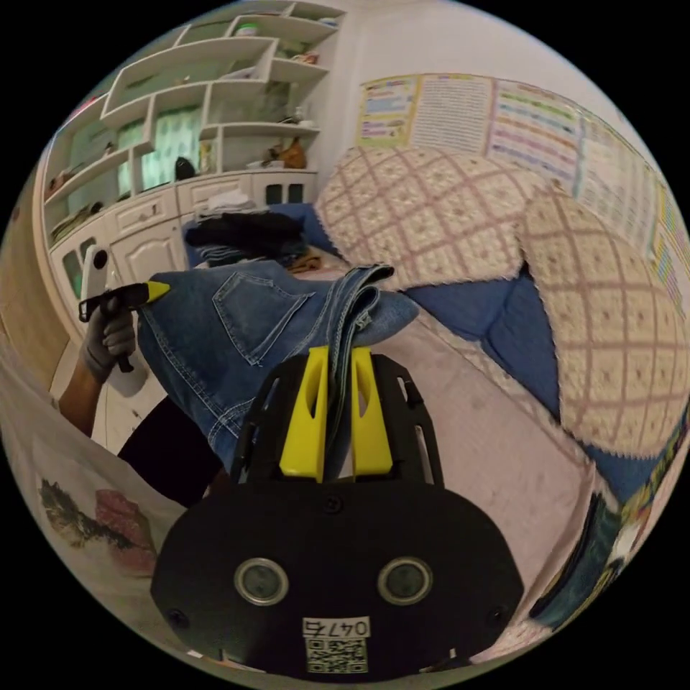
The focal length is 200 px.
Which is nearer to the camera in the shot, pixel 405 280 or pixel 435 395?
pixel 435 395

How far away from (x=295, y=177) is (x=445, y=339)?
4.616 ft

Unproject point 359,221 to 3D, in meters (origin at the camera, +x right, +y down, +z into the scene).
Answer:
(0.060, -0.542, 0.765)

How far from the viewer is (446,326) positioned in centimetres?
62.4

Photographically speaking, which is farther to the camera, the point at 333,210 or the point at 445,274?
the point at 333,210

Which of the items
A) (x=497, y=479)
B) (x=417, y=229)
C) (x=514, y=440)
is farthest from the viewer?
(x=417, y=229)

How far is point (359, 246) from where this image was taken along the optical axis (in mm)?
783

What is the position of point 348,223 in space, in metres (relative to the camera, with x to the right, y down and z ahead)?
(0.014, -0.555, 0.801)

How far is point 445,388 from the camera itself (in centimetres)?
43.0

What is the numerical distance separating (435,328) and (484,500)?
488mm

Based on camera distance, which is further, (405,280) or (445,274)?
(405,280)

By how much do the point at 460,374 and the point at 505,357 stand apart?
0.245 m

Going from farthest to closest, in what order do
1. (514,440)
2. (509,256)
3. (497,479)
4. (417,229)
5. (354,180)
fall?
1. (354,180)
2. (417,229)
3. (509,256)
4. (514,440)
5. (497,479)

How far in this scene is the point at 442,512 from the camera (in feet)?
0.134

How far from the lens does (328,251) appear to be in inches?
36.29

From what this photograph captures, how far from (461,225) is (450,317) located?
1.036ft

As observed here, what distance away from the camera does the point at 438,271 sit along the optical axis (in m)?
0.598

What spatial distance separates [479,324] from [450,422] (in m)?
0.394

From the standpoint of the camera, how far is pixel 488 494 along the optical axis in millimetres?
261

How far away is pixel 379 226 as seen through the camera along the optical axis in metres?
0.707

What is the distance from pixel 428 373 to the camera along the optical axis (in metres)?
0.454

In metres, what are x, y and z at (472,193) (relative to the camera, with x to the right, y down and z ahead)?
(0.423, -0.513, 0.470)

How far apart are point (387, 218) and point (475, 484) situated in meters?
0.858
